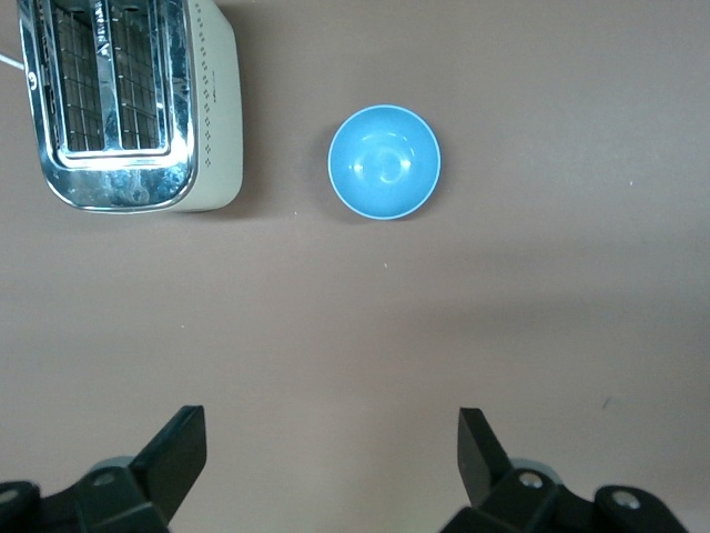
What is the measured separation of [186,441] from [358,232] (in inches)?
18.11

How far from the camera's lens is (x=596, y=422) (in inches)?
23.84

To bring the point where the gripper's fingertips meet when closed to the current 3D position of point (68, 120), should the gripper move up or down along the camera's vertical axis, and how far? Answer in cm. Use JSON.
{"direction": "up", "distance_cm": 20.7}

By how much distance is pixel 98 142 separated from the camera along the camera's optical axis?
42.8cm

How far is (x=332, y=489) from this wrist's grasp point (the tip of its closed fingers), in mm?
535

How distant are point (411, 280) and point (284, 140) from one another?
0.251 m

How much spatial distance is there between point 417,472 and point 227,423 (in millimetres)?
285

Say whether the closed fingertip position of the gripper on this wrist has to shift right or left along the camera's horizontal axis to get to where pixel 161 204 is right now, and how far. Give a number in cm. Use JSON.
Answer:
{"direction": "left", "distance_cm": 17.9}

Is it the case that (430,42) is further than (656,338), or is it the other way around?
(656,338)

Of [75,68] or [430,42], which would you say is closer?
[75,68]

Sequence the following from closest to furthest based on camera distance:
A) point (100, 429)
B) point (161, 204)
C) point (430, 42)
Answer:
1. point (161, 204)
2. point (430, 42)
3. point (100, 429)

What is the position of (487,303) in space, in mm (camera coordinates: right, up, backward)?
(176, -44, -587)

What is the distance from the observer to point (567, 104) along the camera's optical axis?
547 mm

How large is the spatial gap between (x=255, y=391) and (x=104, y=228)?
0.307 metres

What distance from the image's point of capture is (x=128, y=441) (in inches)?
24.77

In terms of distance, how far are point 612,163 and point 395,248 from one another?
0.303 metres

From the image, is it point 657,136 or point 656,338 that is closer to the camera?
point 657,136

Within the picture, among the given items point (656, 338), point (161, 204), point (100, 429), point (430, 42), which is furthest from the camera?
point (100, 429)

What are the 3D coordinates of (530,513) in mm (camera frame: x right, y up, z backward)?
(37, -53, -92)

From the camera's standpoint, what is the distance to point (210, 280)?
0.592m

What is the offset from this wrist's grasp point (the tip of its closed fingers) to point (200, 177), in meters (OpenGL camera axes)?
(-0.145, 0.155, -0.256)

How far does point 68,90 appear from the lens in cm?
41.0

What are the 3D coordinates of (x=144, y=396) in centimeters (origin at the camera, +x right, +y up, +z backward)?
(-31.0, -18.2, -61.9)

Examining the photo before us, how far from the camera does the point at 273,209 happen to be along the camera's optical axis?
0.578 meters

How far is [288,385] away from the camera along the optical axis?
611 millimetres

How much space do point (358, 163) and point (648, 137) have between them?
375mm

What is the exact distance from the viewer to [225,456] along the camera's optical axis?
24.76 inches
